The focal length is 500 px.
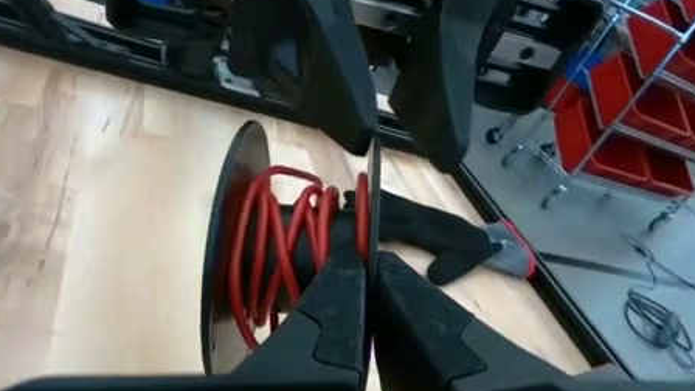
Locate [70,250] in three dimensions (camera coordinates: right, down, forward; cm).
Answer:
(-17.7, 3.5, 31.0)

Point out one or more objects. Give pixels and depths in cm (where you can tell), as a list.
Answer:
- red cord (280, 238)
- reel (228, 259): 11.1 cm

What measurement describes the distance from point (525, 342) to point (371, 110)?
1.301 ft

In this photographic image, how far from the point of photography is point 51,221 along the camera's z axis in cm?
32.1

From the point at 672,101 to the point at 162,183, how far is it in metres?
3.287

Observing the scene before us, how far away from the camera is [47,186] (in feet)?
1.124

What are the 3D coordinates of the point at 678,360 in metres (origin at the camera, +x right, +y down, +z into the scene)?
(1.409, 0.704, 2.221)

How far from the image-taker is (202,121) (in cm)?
50.5

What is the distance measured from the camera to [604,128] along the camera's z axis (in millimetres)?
2823

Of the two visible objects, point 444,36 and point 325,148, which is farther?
point 325,148

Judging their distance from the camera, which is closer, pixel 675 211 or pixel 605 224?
pixel 605 224

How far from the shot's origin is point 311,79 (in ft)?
0.493

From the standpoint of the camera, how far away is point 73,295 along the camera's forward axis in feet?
0.943

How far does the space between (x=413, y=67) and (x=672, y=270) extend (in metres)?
3.512

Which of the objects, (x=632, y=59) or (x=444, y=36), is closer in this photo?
(x=444, y=36)

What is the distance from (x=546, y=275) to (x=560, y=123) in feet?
9.310

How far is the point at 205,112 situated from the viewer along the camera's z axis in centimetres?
52.5

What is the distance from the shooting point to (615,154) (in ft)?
9.953
